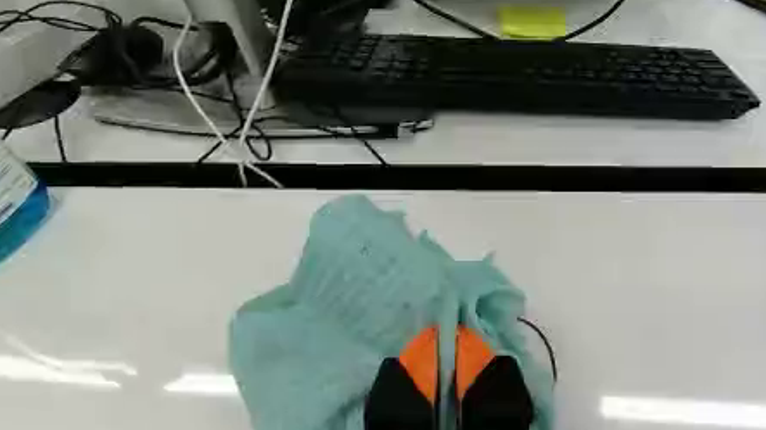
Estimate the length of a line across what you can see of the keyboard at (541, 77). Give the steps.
Real size ≈ 43.4 cm
Opposite edges: (279, 66), (747, 86)
Size in the image = √((747 - 279)² + (86 - 66)²) = 468 px
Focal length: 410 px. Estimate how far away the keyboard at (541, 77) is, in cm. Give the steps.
Distance = focal length · real size / size in the image = 410 · 43.4 / 468 = 38.0 cm
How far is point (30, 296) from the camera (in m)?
0.284
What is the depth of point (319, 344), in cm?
19.1
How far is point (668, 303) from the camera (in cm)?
27.2
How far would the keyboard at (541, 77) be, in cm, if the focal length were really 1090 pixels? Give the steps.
Distance = focal length · real size / size in the image = 1090 · 43.4 / 468 = 101.1 cm
